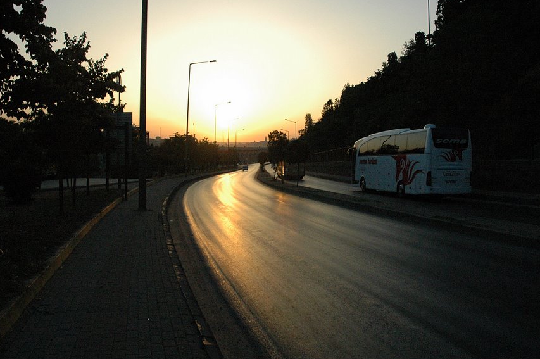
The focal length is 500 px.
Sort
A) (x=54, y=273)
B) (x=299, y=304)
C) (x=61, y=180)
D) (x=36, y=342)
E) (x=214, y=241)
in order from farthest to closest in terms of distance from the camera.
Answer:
(x=61, y=180), (x=214, y=241), (x=54, y=273), (x=299, y=304), (x=36, y=342)

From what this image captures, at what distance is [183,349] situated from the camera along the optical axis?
462 cm

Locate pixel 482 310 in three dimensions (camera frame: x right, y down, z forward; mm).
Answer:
(2446, 1511, 5811)

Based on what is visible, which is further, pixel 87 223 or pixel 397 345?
pixel 87 223

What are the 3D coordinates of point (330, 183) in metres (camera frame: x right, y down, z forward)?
(5.38, 0.40, 45.03)

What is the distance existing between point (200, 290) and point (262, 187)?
33.9m

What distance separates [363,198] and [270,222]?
887 centimetres

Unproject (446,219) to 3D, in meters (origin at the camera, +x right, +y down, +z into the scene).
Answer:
(4.89, 1.10, 13.91)

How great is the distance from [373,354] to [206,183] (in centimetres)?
4668

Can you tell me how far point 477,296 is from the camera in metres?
6.46

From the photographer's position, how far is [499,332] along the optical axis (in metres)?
5.06

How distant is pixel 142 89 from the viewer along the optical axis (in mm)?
18263

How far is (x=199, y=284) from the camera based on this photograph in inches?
303

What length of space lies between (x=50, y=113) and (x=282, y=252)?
28.9 feet

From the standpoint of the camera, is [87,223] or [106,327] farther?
[87,223]

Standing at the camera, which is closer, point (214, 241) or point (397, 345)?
point (397, 345)

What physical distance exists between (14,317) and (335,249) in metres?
6.37

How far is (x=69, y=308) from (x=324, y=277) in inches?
144

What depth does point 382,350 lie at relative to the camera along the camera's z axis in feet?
15.3

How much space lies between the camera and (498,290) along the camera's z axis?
6.70 meters

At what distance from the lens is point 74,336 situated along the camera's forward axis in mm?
4892

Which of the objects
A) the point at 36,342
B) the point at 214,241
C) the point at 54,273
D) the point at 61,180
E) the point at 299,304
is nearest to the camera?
the point at 36,342

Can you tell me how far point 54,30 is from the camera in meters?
9.23
